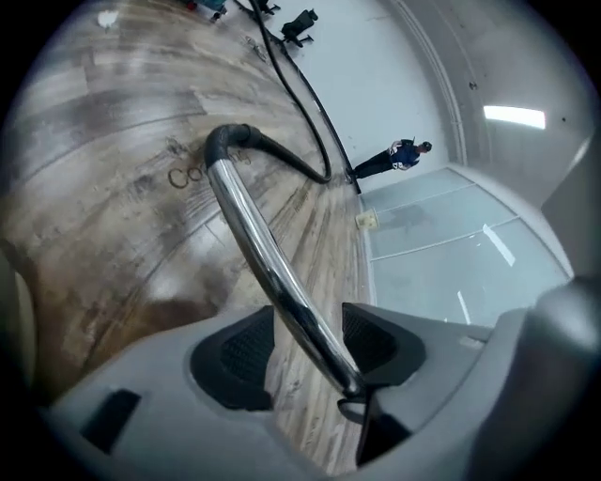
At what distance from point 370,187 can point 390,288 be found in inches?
102.83

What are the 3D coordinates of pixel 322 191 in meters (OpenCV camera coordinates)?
(0.091, -0.270, 0.756)

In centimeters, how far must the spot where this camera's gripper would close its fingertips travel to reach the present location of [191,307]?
15.8

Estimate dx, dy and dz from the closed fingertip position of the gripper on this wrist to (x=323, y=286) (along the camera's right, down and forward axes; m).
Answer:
(0.053, 0.107, 0.370)

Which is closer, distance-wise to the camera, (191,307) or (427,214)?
(191,307)

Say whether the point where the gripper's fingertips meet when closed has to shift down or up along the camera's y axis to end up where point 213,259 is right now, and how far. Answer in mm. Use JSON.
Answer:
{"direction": "up", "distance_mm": 24}

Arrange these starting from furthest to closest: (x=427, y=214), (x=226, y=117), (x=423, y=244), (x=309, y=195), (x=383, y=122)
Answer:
1. (x=383, y=122)
2. (x=427, y=214)
3. (x=423, y=244)
4. (x=309, y=195)
5. (x=226, y=117)

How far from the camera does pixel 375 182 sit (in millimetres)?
3042

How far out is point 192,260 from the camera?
0.16 metres

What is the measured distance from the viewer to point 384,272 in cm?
153.8

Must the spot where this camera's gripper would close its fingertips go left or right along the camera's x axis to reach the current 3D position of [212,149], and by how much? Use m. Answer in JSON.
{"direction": "left", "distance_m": 0.109}

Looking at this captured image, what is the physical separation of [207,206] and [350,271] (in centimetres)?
82.9

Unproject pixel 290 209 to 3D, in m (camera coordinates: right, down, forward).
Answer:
(-0.046, -0.090, 0.415)

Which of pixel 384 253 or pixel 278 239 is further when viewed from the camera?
pixel 384 253

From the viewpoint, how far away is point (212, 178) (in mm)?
117

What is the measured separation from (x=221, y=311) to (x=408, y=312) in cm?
152.5

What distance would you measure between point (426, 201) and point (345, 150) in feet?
6.53

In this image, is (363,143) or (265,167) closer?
(265,167)

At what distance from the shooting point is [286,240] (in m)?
0.36

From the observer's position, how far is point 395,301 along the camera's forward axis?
1.23 meters

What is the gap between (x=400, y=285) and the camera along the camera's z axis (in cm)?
132.3

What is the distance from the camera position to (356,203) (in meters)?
2.28

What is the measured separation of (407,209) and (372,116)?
81.40 inches

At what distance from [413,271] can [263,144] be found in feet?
5.78

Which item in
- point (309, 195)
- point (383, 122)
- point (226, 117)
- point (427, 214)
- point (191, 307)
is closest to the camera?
point (191, 307)

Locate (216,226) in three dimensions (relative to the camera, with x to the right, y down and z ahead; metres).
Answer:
(-0.141, -0.021, 0.202)

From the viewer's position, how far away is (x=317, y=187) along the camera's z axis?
0.70 metres
